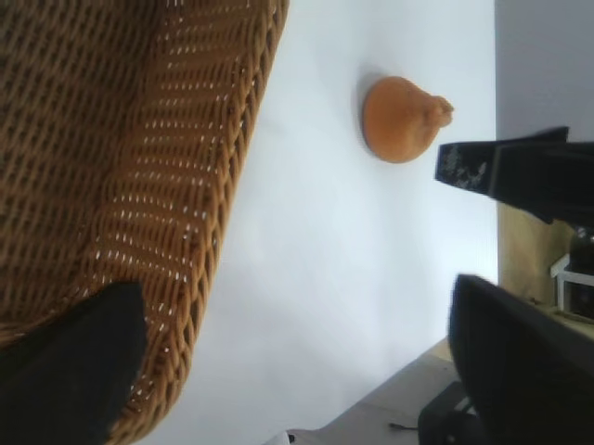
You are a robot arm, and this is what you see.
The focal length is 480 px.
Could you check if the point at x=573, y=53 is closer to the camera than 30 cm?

no

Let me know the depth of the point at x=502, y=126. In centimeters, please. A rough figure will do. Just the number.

82

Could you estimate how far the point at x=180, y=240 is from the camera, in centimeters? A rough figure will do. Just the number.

24

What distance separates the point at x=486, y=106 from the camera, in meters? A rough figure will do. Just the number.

0.69

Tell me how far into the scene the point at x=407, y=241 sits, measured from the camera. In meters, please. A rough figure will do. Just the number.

0.56

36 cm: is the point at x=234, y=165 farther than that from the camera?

no

